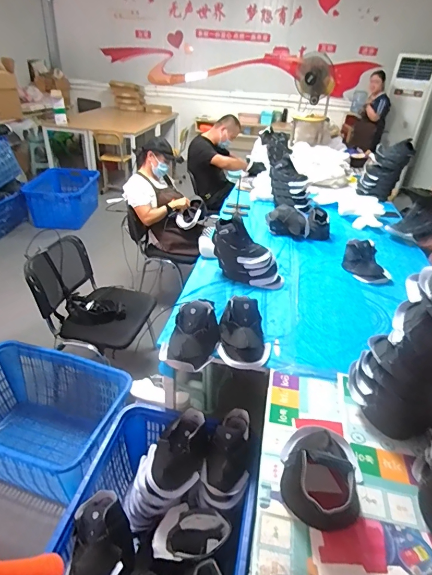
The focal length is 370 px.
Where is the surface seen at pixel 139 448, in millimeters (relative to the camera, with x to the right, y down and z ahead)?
(-332, 702, 1622)

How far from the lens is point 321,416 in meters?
1.13

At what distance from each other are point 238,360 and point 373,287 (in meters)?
0.90

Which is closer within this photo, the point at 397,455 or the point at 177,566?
the point at 397,455

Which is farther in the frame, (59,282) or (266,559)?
(59,282)

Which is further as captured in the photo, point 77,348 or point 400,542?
point 77,348

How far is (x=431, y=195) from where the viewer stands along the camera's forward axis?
2288mm

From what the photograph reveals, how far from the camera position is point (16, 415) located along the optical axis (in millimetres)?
1961

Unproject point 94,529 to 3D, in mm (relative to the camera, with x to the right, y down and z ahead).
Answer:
(-386, 769, 1181)

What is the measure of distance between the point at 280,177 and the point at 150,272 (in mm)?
1201

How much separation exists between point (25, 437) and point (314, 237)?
6.289ft

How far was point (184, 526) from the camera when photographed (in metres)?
1.34

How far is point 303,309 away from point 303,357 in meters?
0.32

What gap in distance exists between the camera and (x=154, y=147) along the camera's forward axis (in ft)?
8.90

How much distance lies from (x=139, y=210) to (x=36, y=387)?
1.24 meters

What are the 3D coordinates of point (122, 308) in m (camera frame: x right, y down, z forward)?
(-0.512, 0.113, 2.052)

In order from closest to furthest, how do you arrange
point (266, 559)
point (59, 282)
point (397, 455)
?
point (266, 559) < point (397, 455) < point (59, 282)

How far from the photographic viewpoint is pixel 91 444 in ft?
4.74

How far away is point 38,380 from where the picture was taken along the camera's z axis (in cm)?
201.4

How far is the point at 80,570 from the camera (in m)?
1.13

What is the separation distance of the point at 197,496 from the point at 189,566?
0.22 metres

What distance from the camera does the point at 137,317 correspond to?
6.664 ft

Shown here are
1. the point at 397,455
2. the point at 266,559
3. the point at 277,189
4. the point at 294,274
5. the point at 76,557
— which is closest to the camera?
the point at 266,559
